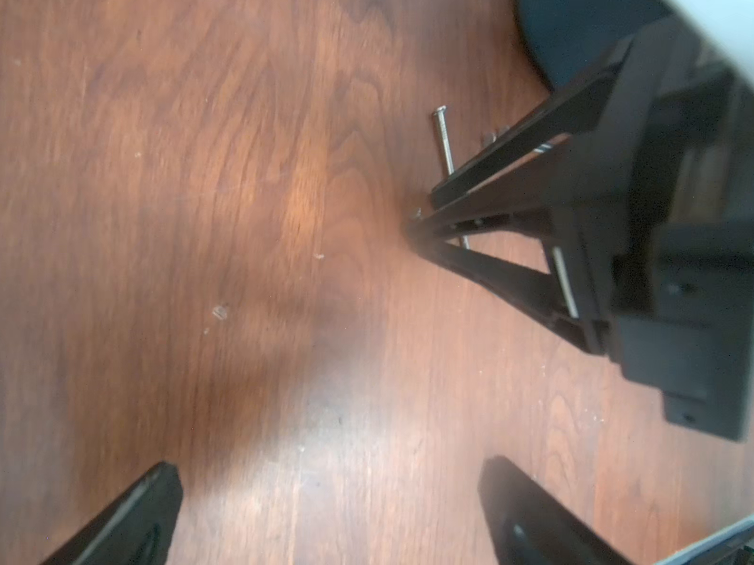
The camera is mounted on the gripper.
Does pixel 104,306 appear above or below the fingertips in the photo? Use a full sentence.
In the photo, pixel 104,306 is above the fingertips.
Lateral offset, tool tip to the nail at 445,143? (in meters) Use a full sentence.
The sideways correction needed to align the end effector with the nail at 445,143 is 0.056m to the right.
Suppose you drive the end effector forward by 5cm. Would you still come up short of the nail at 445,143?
yep
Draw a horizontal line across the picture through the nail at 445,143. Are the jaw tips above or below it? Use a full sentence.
The jaw tips appear below the nail at 445,143 in the picture.
